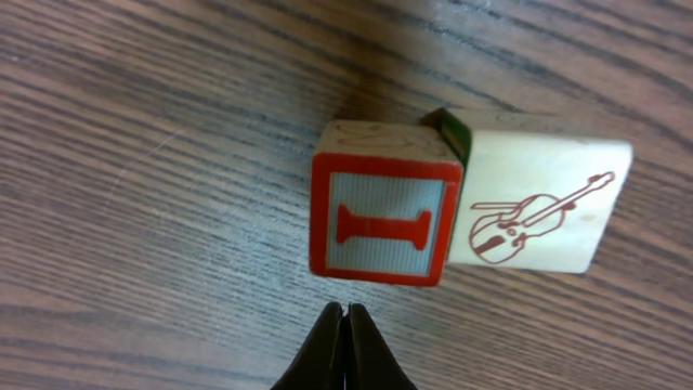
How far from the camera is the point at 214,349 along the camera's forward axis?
0.133m

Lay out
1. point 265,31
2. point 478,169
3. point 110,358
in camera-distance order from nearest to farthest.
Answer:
1. point 478,169
2. point 265,31
3. point 110,358

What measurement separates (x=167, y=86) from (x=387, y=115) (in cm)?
6.0

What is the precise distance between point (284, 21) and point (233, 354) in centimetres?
11.7

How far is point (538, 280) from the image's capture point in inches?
4.38

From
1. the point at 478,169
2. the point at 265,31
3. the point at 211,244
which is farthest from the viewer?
the point at 211,244

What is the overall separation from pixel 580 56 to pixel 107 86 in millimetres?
124

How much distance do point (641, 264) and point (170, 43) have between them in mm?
150

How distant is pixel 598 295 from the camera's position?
0.367 feet

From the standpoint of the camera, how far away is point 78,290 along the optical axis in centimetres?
12.6

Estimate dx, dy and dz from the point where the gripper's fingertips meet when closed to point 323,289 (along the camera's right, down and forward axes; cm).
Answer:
(-0.7, -0.3, 2.3)

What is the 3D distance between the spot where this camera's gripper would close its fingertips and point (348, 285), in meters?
0.022

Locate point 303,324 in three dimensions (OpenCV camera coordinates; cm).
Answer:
(-1.4, 4.7, 12.5)

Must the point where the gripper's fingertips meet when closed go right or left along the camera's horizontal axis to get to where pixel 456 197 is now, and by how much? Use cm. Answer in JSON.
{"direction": "right", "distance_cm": 2.2}

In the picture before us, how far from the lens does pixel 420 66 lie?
89mm

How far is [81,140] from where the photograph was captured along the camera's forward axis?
103 millimetres

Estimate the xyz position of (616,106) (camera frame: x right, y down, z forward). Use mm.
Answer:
(70, -22, 89)

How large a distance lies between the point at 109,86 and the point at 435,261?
0.097 meters

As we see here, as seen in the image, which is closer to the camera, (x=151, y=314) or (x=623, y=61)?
(x=623, y=61)

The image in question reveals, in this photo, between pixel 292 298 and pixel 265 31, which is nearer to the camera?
pixel 265 31

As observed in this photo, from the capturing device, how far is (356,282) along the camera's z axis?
0.116 m

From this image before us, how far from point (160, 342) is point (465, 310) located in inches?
4.47

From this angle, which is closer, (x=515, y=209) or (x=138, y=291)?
(x=515, y=209)

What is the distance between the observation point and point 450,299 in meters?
0.116

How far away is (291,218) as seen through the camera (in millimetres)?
108

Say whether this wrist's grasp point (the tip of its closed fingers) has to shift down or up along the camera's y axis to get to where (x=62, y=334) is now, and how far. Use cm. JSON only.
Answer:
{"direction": "down", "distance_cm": 2.0}

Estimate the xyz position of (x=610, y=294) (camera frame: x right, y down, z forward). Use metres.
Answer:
(0.085, 0.032, 0.111)
